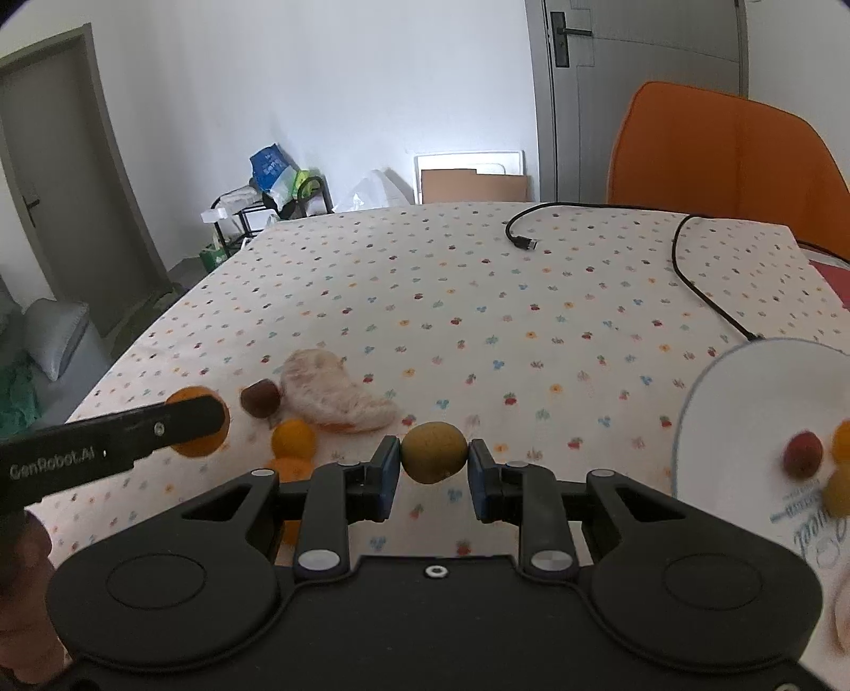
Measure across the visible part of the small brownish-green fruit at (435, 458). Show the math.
Physical size ≈ 2.0 cm
Endpoints: (424, 423), (443, 480)
Apparent size = √((443 − 424)² + (480 − 423)²) = 60 px
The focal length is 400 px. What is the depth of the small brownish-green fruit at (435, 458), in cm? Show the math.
Depth = focal length × physical size / apparent size = 400 × 2.0 / 60 = 13.3 cm
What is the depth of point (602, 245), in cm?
33.3
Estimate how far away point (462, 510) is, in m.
0.168
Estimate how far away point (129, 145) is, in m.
1.630
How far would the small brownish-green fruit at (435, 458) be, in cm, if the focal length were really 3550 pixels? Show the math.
Depth = focal length × physical size / apparent size = 3550 × 2.0 / 60 = 118.3 cm
